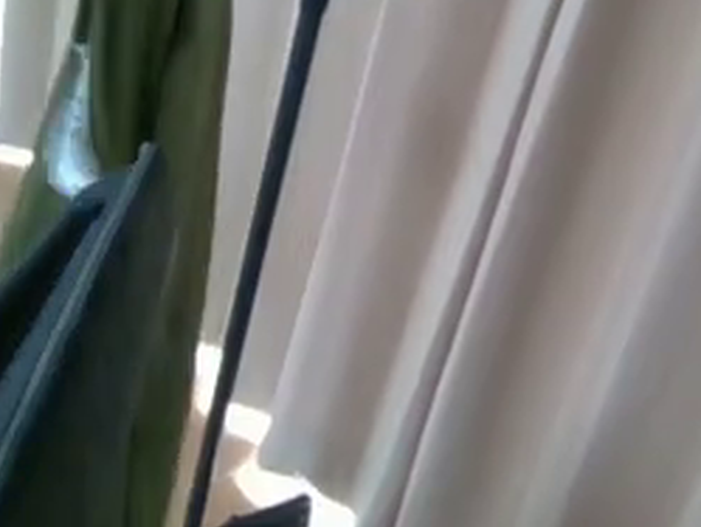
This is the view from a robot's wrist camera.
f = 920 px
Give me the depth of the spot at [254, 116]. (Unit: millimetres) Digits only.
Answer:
1081
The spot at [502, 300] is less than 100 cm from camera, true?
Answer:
yep
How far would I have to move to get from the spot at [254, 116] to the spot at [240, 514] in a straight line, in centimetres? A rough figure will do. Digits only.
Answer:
52
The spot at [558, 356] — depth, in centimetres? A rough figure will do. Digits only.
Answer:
86
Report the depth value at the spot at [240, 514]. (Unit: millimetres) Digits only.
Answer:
1229
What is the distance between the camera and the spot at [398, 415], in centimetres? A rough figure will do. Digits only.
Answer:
104
